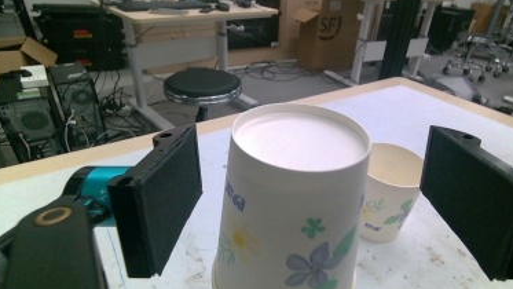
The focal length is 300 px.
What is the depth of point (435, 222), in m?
0.330
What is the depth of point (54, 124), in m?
1.225
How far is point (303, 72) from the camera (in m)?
2.797
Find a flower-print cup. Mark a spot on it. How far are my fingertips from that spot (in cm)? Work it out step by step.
Where the fingertips would meet: at (310, 158), depth ≈ 11.4 cm
Flower-print cup: at (293, 194), depth ≈ 9.5 cm
Forward = object depth - fingertip depth = 9.5 - 11.4 = -1.9 cm
Right of the fingertips ≈ -0.7 cm
Down from the fingertips ≈ 1.0 cm
Total distance = sqrt(forward^2 + right^2 + down^2) = sqrt((-1.9)^2 + (-0.7)^2 + 1.0^2) = 2.3 cm
